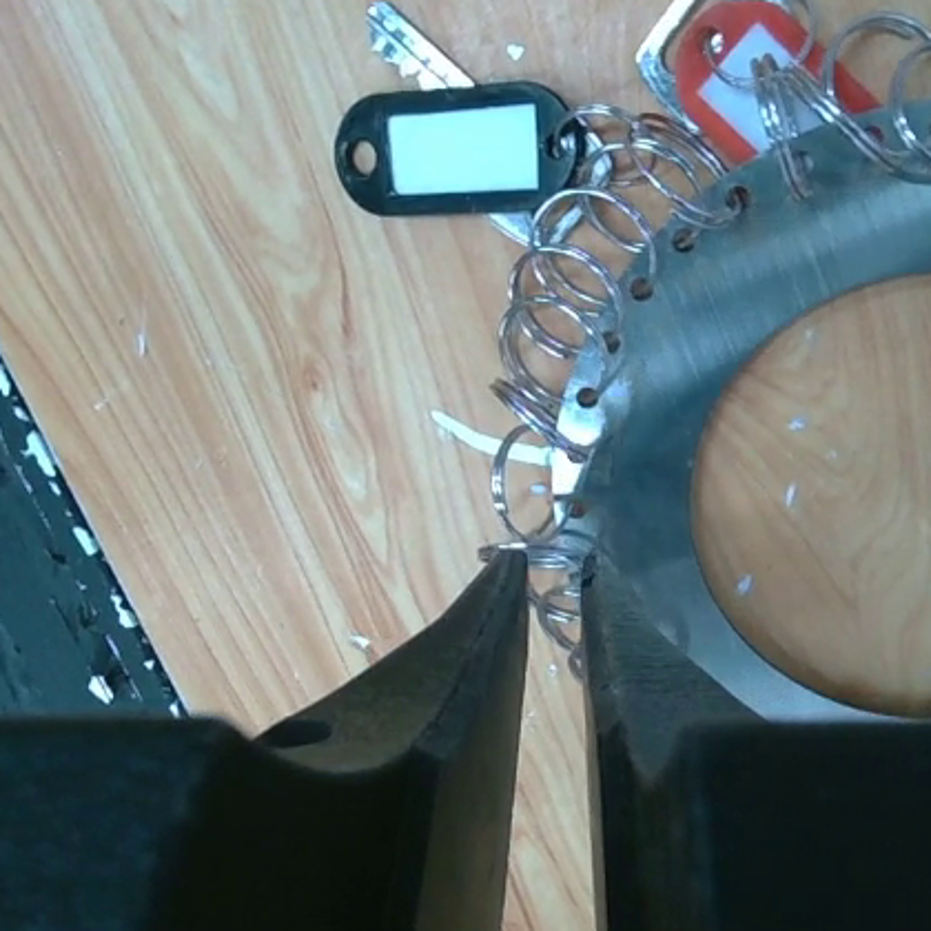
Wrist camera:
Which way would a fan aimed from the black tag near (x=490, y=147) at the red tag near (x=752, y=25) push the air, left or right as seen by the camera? Right
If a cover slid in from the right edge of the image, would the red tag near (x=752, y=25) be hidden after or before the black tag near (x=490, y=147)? Before
